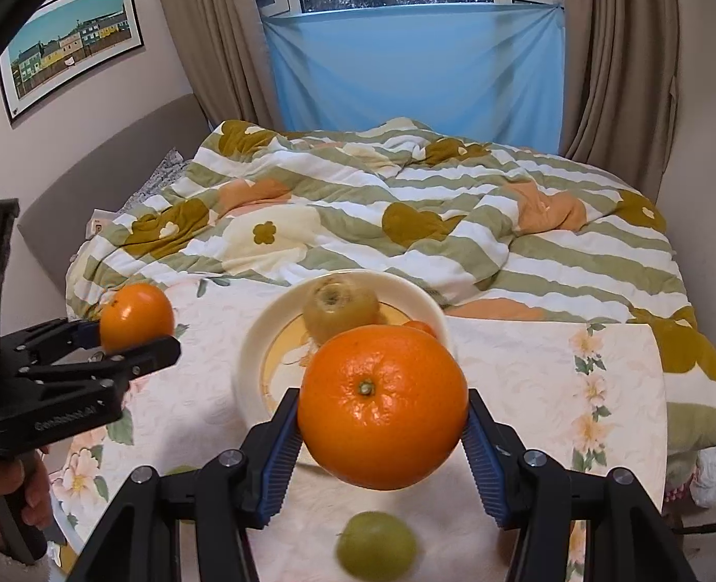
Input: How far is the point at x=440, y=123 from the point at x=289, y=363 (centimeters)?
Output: 133.6 centimeters
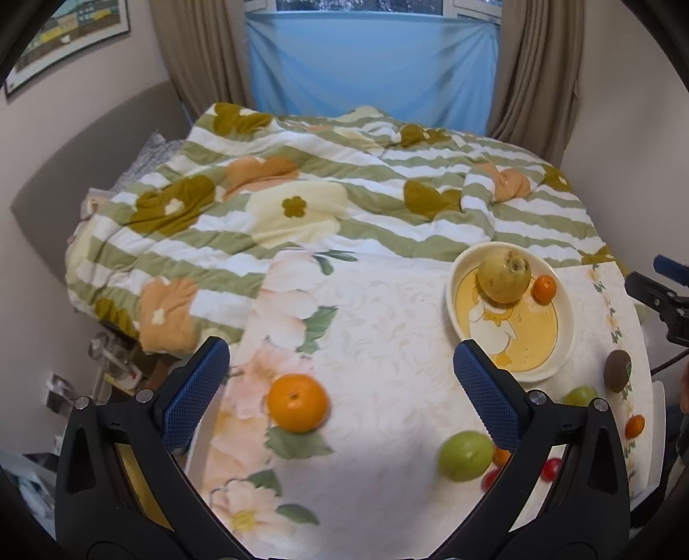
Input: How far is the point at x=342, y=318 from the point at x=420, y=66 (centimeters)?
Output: 136.8 centimeters
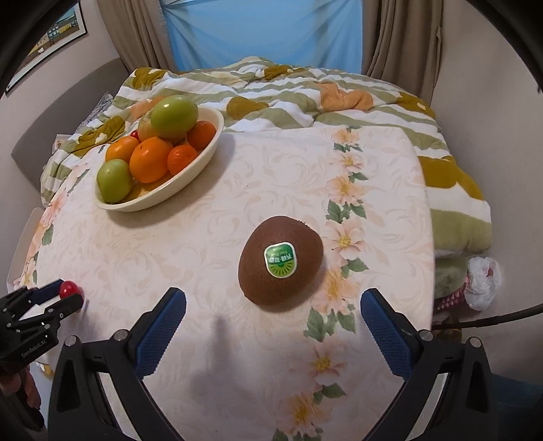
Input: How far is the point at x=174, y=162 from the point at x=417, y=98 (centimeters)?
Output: 107.9 centimeters
